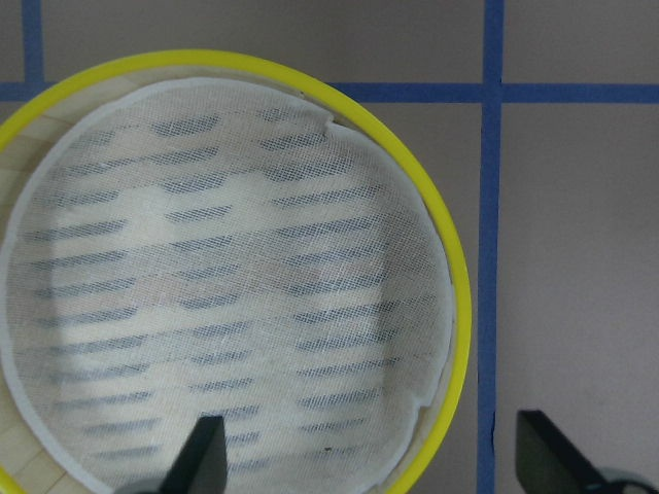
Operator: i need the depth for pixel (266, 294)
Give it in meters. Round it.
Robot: 0.23 meters.
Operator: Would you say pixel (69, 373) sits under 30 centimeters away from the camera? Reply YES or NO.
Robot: YES.
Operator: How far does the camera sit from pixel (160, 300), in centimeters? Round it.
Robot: 23 centimeters.
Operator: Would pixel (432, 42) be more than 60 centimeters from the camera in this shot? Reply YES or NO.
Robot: NO.
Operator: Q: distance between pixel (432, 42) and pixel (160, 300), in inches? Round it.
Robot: 7 inches.
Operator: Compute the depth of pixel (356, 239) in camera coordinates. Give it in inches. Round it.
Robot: 9 inches.
